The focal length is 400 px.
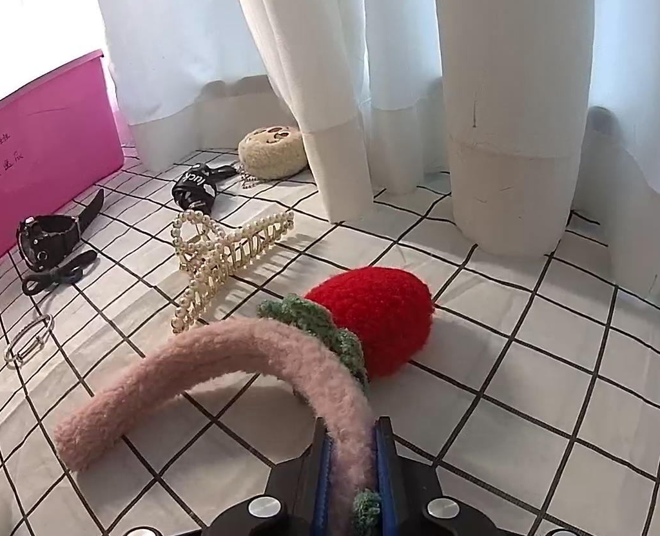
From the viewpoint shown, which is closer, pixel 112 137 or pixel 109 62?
pixel 109 62

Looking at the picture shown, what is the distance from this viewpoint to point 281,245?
0.889 ft

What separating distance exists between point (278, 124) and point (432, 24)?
20.6cm

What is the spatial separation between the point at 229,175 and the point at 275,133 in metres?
0.071

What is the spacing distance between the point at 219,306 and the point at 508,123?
192 millimetres

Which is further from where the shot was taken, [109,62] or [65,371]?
[109,62]

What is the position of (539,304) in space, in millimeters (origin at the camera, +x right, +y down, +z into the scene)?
(115, 16, 197)

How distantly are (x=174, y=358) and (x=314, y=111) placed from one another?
0.167m

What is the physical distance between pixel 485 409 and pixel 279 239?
0.583ft

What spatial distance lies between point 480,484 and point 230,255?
0.188 meters

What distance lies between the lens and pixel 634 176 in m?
0.179

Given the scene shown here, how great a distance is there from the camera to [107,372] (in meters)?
0.201

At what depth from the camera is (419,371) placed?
0.174 metres

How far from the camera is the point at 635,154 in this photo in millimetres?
177

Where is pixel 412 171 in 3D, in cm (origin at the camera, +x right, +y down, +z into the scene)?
(6.2, -7.6, 29.7)

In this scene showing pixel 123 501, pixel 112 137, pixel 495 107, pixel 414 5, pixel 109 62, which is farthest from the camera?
pixel 112 137

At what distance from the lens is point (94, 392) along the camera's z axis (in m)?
0.191

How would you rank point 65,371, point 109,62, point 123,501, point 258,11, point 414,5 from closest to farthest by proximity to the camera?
point 123,501 < point 65,371 < point 414,5 < point 258,11 < point 109,62

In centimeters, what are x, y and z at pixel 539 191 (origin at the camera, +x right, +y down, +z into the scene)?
(11.5, -4.7, 19.8)

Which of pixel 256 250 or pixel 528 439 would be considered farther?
pixel 256 250

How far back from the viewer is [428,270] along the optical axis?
229 mm

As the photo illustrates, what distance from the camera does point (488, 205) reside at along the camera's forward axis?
218mm

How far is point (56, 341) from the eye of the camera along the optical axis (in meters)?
0.232
